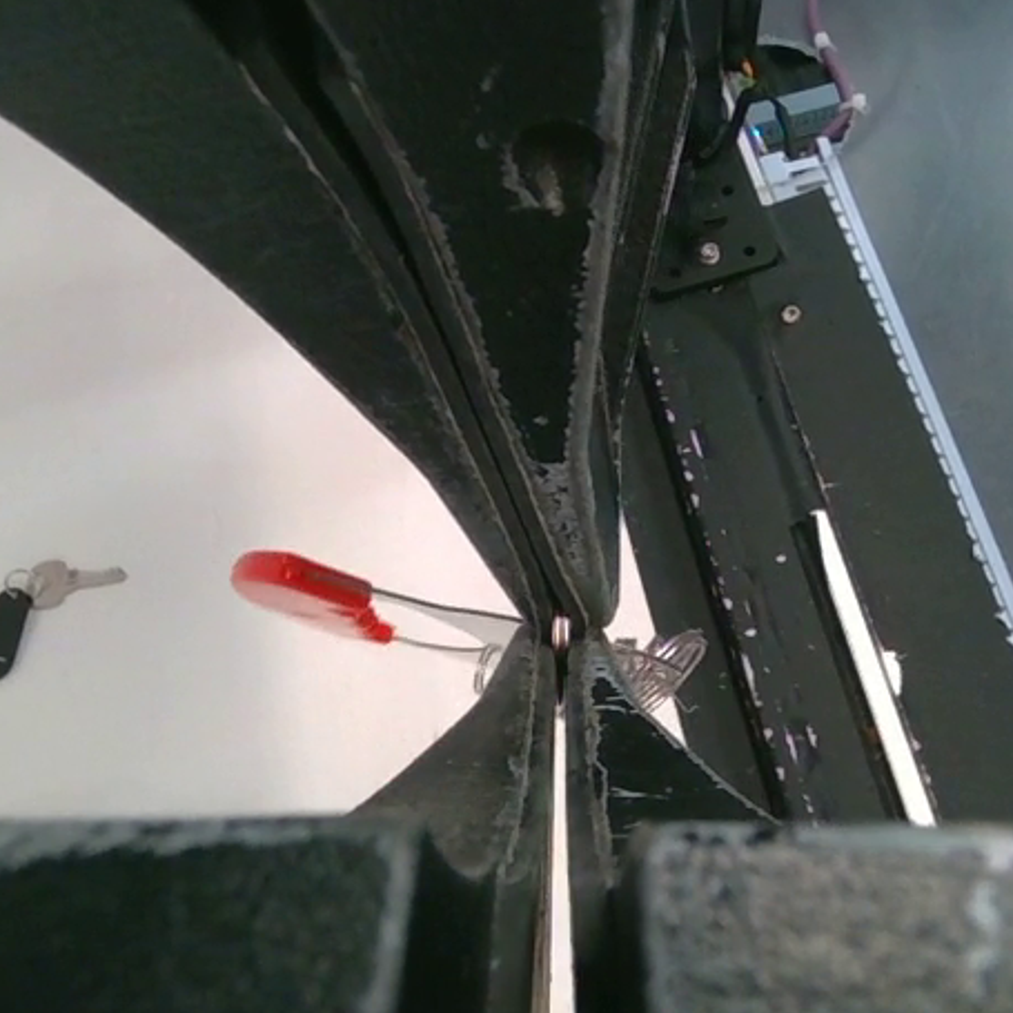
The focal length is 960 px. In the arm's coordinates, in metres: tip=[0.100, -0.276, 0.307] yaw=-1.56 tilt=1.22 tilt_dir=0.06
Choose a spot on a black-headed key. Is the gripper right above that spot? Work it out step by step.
Black-headed key: at (7, 631)
Where the gripper would land: (562, 644)
Offset right in the image ≈ -0.327 m
Offset up in the image ≈ 0.081 m
Image right, in the arm's axes = (cos(yaw), sin(yaw)) = (cos(-1.56), sin(-1.56)) = (0.011, -1.000)
Image up, in the arm's axes = (-sin(yaw), cos(yaw)) = (1.000, 0.011)
Move = offset right · image right + offset up · image up = -0.327 · (0.011, -1.000) + 0.081 · (1.000, 0.011) = (0.077, 0.328) m
New position = tip + move = (0.100, -0.276) + (0.077, 0.328) = (0.177, 0.052) m
Distance to move = √(0.077² + 0.328²) = 0.337 m
Lined up (within 0.02 m)? 0.337 ≥ 0.02, so no
